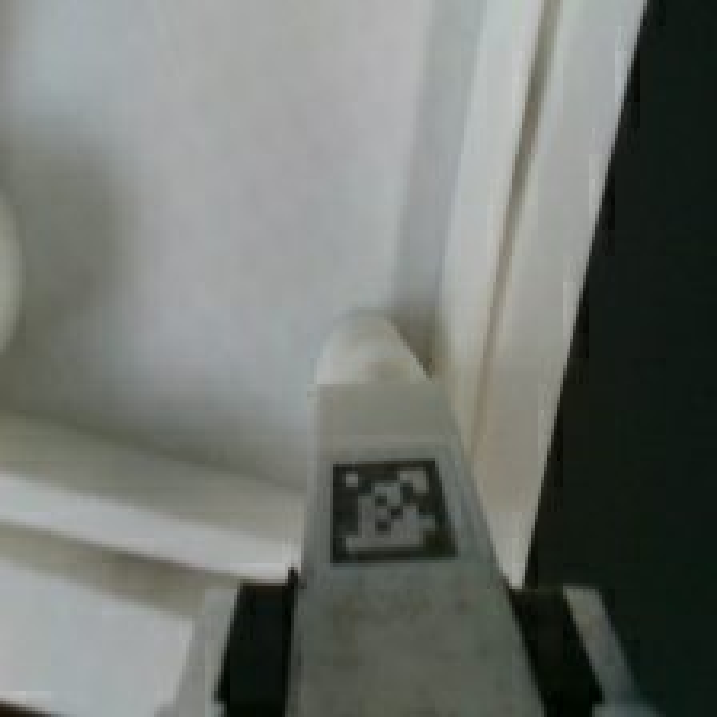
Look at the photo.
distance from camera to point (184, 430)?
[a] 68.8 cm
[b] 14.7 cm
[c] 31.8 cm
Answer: b
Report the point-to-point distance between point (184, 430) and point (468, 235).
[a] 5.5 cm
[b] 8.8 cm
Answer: b
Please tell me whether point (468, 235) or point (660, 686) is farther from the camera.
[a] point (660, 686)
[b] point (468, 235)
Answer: a
